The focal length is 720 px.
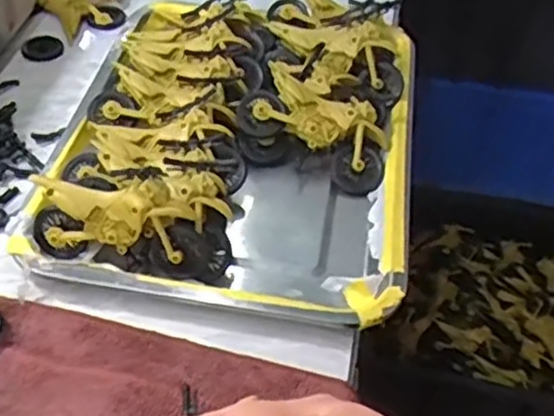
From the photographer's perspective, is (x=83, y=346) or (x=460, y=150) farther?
(x=460, y=150)

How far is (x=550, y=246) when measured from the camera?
1344mm

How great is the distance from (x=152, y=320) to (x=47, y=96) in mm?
261

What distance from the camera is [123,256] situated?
1.543 feet

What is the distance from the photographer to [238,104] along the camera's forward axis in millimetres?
560

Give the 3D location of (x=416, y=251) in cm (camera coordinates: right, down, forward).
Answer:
(24.2, 7.6, 127.7)

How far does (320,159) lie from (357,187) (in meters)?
0.043

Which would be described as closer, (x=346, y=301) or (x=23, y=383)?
(x=23, y=383)

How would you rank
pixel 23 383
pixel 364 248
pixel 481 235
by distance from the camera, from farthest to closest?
pixel 481 235
pixel 364 248
pixel 23 383

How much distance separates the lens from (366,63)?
594mm

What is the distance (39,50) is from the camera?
25.76 inches

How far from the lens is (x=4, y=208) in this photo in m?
0.507

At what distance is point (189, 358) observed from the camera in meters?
0.426

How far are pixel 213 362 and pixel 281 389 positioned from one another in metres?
0.044

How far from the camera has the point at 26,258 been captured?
44.9 centimetres

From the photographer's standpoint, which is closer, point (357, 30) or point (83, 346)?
point (83, 346)

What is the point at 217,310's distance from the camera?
0.448 metres

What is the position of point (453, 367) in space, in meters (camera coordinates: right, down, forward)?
(0.274, 0.249, 1.138)

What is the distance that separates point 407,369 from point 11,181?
0.763 meters

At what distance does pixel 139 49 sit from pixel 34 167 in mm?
130

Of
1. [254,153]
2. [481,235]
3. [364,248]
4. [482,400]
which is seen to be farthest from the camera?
[481,235]

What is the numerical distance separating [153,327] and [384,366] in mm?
721

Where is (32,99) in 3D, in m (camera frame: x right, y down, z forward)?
(-0.211, -0.093, 0.606)
